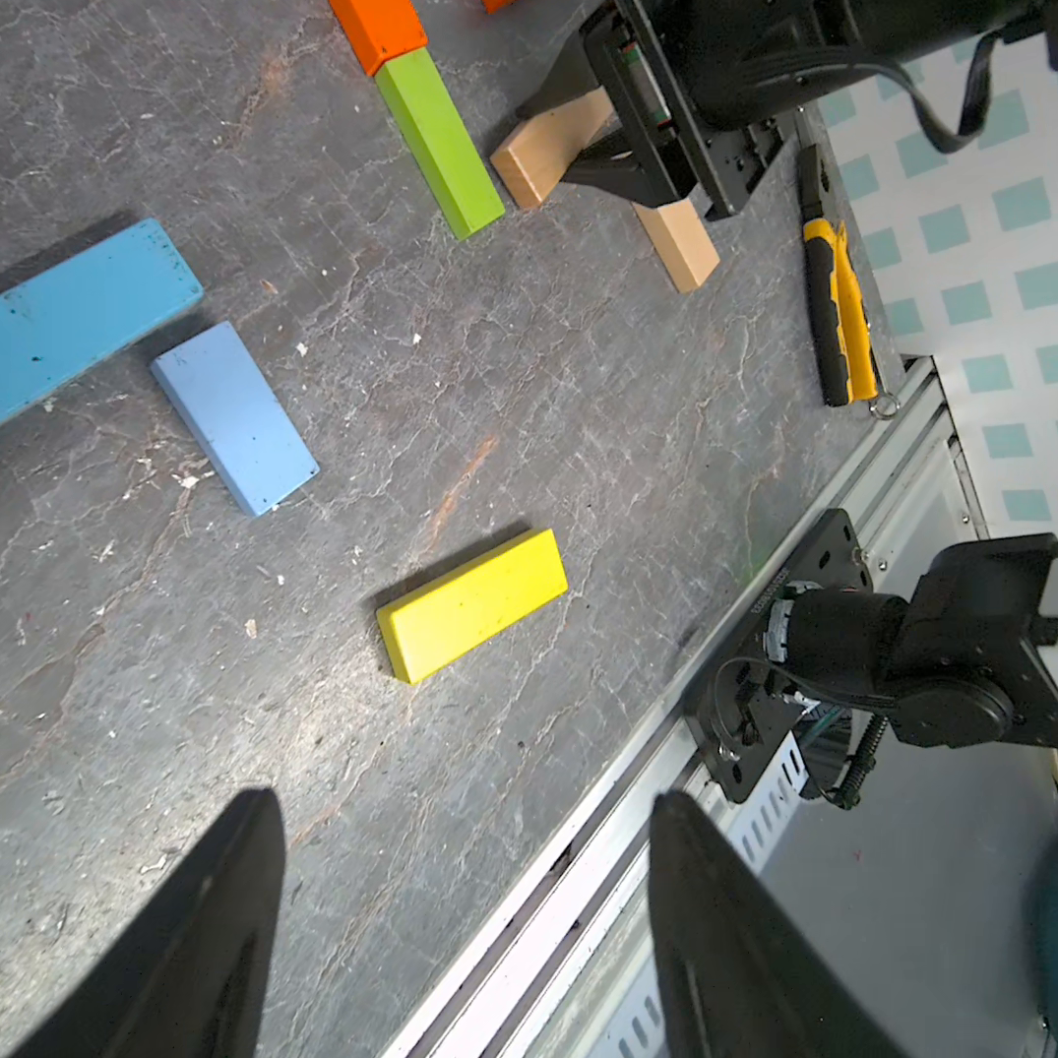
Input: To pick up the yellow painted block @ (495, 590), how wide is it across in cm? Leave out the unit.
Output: 3.1
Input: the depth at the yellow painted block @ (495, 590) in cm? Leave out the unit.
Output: 28.1
